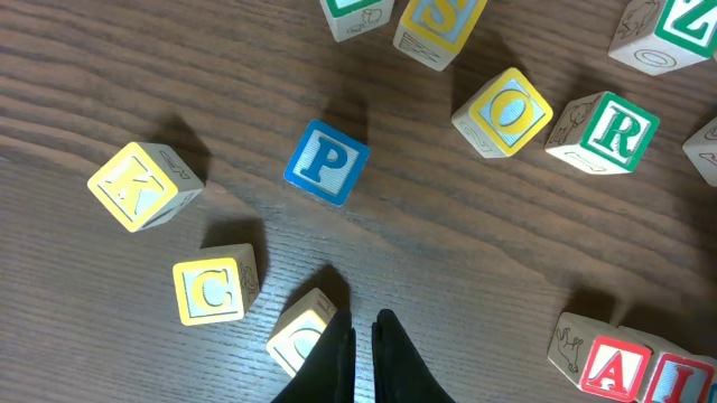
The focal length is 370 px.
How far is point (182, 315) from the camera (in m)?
0.167
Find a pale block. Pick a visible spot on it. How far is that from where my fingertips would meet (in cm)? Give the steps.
Where the fingertips would meet: at (357, 330), depth ≈ 9.5 cm
Pale block: at (215, 275), depth ≈ 16.6 cm
Ahead = object depth - fingertip depth = 16.6 - 9.5 = 7.1 cm
Right of the fingertips ≈ -6.5 cm
Down from the fingertips ≈ 0.0 cm
Straight-line distance = √(ahead² + right² + down²) = √(7.1² + (-6.5)² + 0.0²) = 9.6 cm
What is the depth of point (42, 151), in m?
0.188
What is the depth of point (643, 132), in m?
0.166
